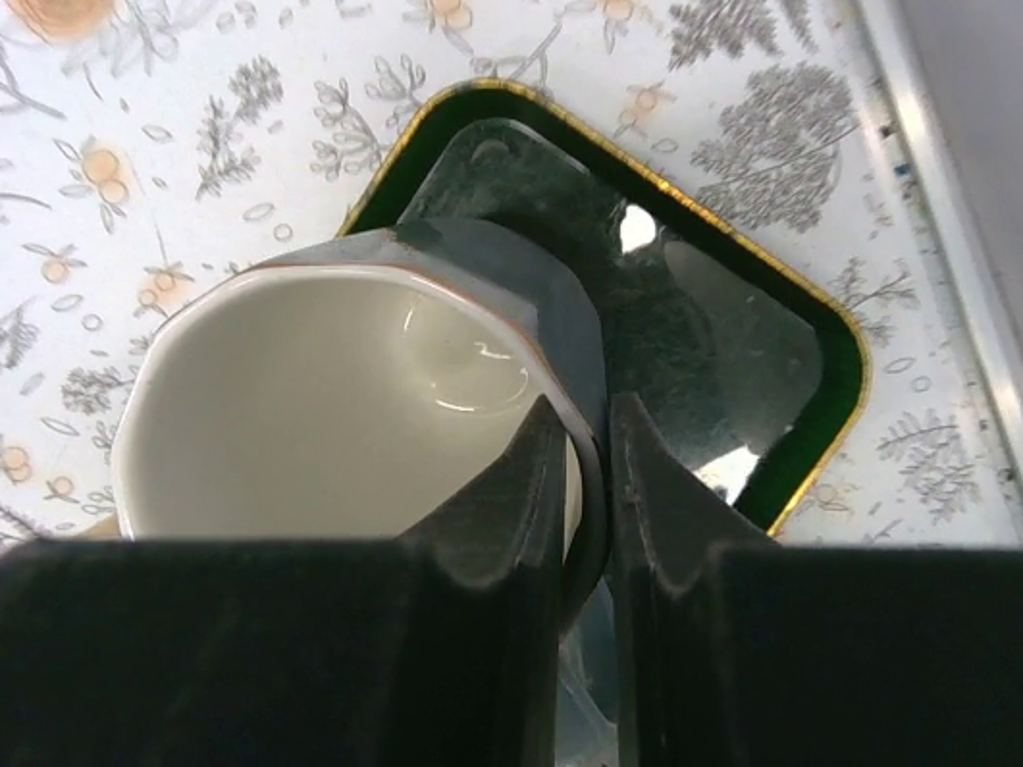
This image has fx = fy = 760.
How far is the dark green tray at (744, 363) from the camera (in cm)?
26.0
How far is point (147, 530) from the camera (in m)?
0.128
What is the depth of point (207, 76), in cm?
26.8
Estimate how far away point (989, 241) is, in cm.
30.9
